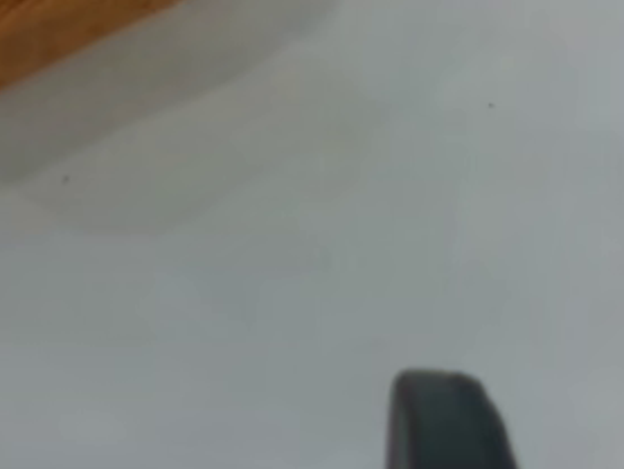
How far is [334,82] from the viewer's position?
509 mm

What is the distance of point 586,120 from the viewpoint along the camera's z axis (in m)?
0.523

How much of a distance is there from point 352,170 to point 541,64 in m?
0.091

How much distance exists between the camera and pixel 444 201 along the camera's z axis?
49.5cm

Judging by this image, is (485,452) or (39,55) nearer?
(485,452)

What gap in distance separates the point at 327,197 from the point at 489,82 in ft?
0.271

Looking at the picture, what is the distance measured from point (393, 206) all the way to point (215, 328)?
8.1cm

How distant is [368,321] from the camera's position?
1.538 ft

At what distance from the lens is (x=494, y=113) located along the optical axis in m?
0.516

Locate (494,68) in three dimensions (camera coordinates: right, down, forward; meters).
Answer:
(0.068, -0.063, 0.525)

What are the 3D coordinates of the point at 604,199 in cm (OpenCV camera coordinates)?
(10.3, -1.3, 50.8)

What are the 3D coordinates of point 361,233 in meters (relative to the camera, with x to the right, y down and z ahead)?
(0.017, 0.000, 0.483)

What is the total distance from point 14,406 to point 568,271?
7.72 inches

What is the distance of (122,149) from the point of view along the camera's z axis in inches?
18.86

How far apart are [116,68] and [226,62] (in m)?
0.041

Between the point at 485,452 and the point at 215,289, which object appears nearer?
the point at 485,452

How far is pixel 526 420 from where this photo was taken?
0.464 metres

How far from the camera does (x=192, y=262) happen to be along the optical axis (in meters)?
0.466

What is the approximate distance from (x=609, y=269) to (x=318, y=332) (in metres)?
0.107

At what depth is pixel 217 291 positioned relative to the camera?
1.517 ft
